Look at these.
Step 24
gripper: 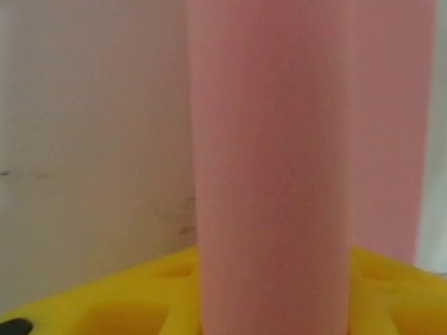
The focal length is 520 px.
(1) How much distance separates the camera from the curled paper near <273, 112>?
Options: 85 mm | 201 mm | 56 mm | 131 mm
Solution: 56 mm
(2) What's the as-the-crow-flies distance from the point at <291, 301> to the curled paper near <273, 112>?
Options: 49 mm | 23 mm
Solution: 23 mm
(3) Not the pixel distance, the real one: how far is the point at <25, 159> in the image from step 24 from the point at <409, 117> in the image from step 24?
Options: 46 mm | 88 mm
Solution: 88 mm
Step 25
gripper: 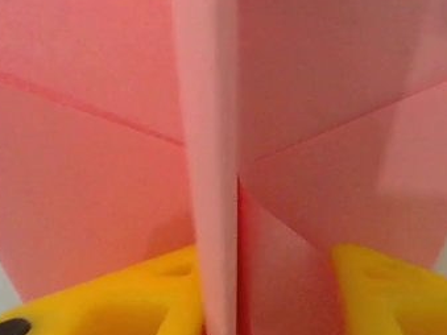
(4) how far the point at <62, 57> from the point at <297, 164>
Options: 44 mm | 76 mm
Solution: 44 mm
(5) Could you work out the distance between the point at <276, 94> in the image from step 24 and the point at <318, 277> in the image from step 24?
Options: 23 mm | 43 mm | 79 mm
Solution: 23 mm
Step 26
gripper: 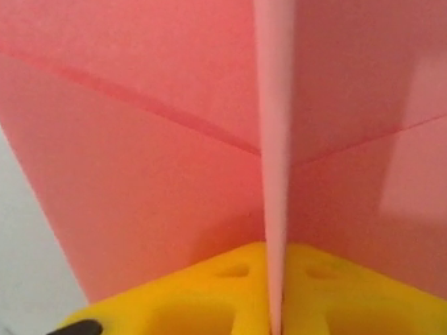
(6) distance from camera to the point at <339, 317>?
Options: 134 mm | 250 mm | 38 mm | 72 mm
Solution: 72 mm
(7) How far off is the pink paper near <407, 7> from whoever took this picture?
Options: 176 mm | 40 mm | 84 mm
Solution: 84 mm
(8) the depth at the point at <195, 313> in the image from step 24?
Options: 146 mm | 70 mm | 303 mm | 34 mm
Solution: 70 mm
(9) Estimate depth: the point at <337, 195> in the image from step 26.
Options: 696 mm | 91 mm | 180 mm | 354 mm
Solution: 91 mm
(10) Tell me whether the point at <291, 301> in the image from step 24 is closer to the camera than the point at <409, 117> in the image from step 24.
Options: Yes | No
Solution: Yes
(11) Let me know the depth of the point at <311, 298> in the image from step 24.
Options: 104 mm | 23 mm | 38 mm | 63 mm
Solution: 63 mm
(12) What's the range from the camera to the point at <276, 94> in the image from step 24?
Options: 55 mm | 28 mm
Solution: 55 mm
